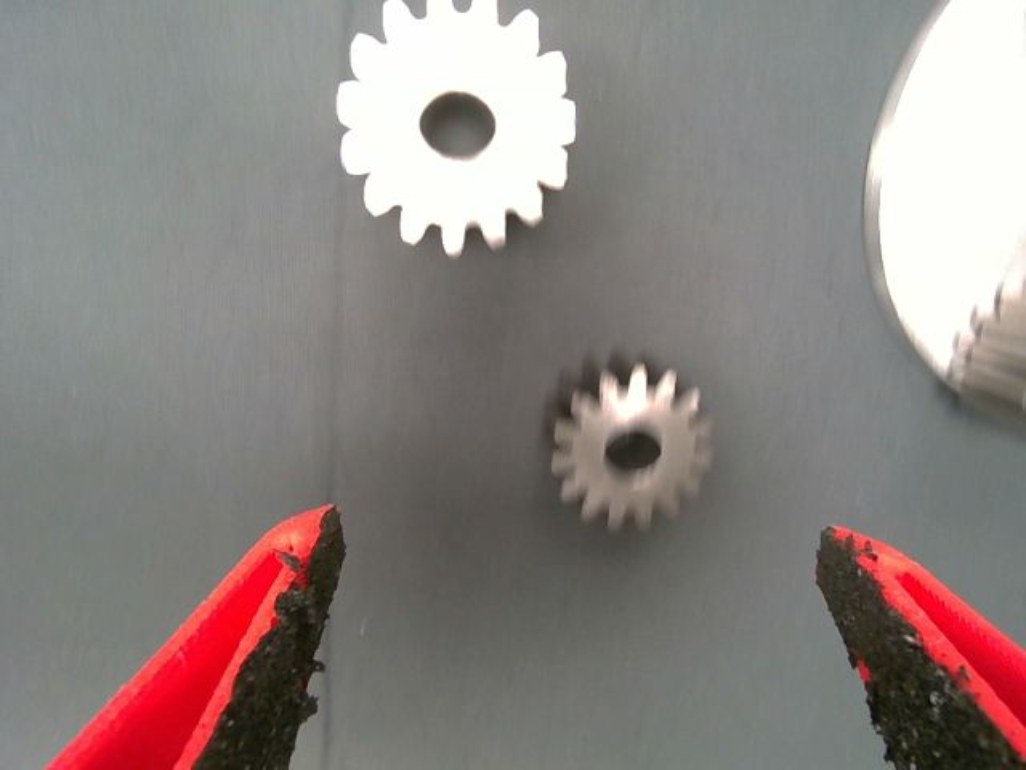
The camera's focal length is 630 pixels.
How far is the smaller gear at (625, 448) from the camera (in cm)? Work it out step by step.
Physical size ≈ 4.2 cm
Endpoints: (555, 448), (710, 448)
Size in the image = 710 - 555 = 155 px
Depth = focal length * physical size / size in the image = 630 * 4.2 / 155 = 17.1 cm
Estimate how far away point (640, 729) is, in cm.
22.4
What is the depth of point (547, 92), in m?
0.132
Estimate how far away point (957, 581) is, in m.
0.214
